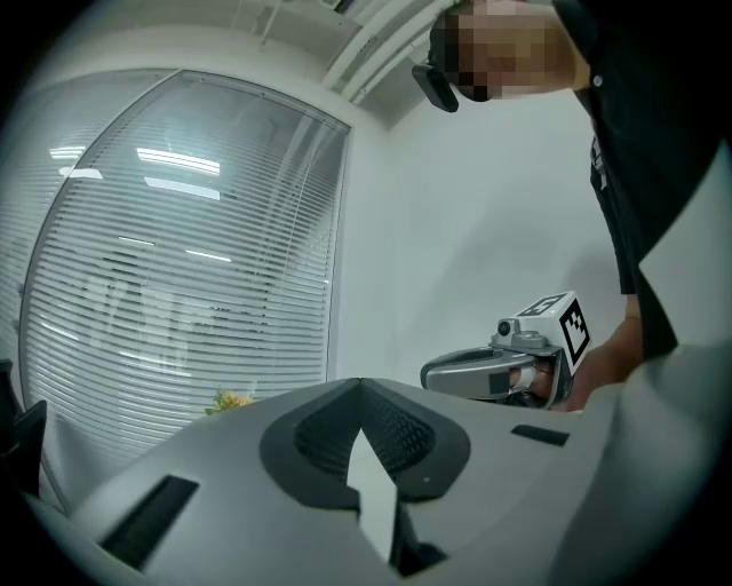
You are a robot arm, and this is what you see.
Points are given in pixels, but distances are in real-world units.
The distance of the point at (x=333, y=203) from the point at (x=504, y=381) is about 76.6 cm.
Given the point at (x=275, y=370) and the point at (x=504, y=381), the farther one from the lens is the point at (x=275, y=370).
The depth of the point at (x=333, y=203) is 67.3 cm.
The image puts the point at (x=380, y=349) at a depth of 64.5 cm.
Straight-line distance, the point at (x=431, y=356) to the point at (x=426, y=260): 37.2 cm.
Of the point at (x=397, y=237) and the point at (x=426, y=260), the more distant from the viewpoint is the point at (x=397, y=237).
